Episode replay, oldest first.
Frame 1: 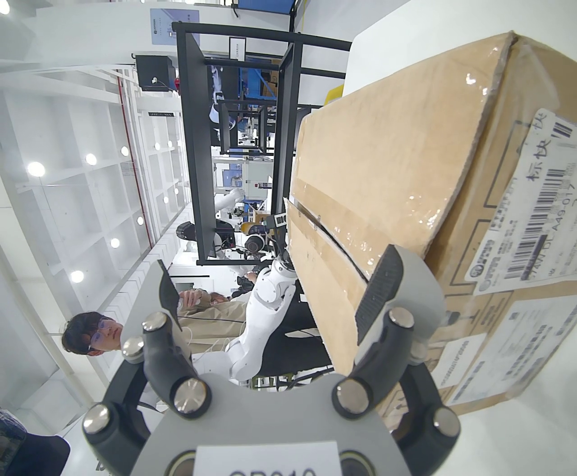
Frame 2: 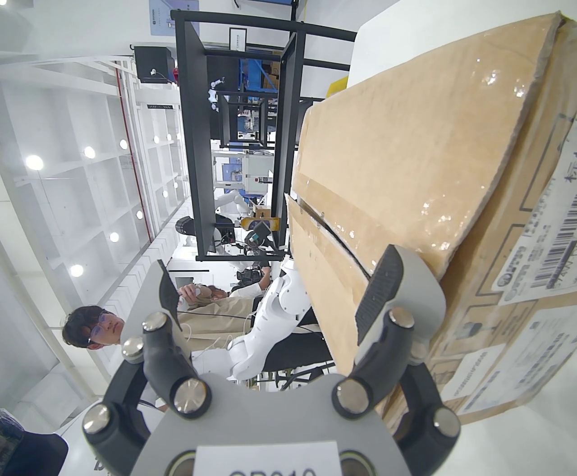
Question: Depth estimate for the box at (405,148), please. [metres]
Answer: 0.11m

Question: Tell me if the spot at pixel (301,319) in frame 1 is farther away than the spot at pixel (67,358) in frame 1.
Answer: No

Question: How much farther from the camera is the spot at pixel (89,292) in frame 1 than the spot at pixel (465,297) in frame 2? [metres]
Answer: 3.72m

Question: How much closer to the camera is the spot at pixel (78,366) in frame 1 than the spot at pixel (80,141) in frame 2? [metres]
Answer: 0.78m

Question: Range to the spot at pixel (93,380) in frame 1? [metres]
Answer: 2.94m

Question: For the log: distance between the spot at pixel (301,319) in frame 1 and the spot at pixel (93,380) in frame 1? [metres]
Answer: 3.66m

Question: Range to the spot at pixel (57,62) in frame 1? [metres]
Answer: 2.83m

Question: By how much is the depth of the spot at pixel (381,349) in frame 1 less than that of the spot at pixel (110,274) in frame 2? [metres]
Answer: 4.22m

